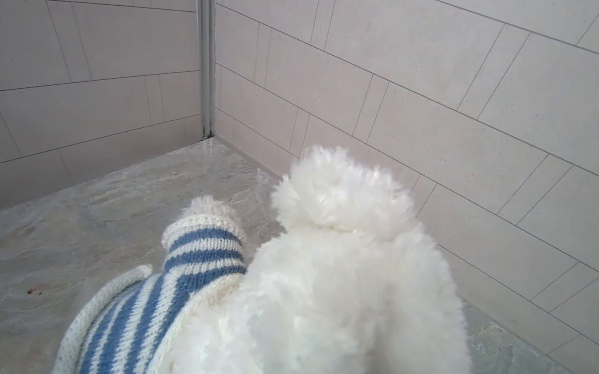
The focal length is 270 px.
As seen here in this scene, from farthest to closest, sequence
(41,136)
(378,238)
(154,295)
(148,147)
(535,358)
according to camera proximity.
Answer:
(148,147)
(41,136)
(535,358)
(154,295)
(378,238)

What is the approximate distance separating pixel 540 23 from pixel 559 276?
412 mm

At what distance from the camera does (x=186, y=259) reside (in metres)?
0.15

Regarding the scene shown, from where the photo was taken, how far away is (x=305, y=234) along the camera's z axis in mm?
89

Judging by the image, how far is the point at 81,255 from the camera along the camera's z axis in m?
0.49

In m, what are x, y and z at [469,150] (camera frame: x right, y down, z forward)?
(0.321, -0.062, 0.502)

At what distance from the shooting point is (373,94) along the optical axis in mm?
575

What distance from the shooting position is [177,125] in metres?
0.83

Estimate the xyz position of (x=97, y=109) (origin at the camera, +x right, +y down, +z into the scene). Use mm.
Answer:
(-457, -161, 656)

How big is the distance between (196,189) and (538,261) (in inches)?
29.43

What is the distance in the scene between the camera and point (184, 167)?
2.400ft

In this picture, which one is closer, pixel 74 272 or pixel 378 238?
pixel 378 238

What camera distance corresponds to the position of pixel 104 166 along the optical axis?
0.71m

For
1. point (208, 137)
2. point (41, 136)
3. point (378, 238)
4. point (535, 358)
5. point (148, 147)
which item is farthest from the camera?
point (208, 137)

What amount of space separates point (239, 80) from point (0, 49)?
1.444 feet

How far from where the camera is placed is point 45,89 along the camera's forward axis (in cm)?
57.3

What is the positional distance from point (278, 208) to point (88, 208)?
622 millimetres

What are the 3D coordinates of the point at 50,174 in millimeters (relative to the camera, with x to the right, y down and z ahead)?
(-550, -24, 629)

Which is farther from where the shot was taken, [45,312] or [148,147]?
[148,147]

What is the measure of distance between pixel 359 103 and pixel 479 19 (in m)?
0.24

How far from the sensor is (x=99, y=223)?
1.788 ft

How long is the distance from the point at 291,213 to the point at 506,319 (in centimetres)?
70.3

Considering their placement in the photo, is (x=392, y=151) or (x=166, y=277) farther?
(x=392, y=151)
